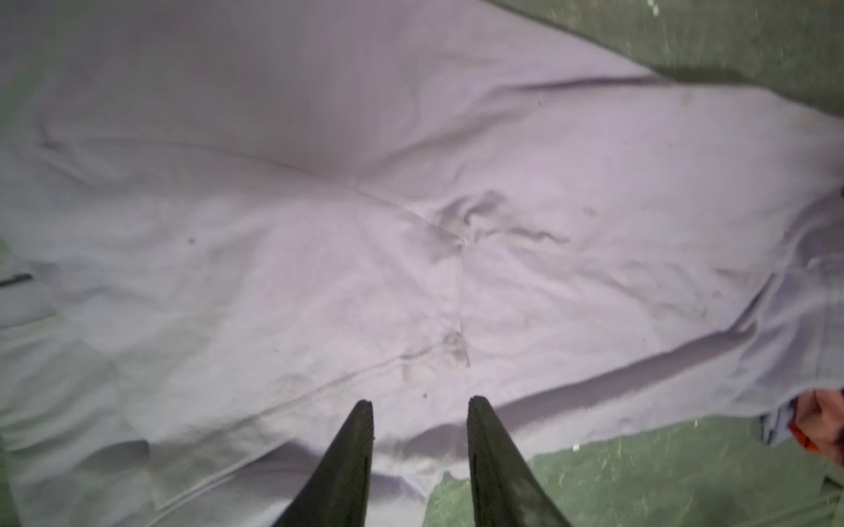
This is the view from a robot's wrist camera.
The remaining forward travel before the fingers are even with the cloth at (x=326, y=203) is 10.8 cm.
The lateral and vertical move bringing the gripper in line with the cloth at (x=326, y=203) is 5.4 cm left and 3.3 cm up.
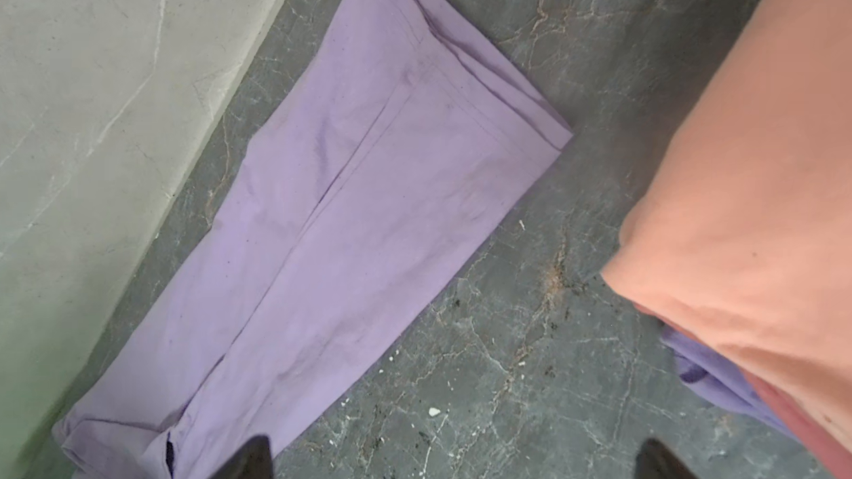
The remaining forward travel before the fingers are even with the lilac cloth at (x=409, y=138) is 25.2 cm.
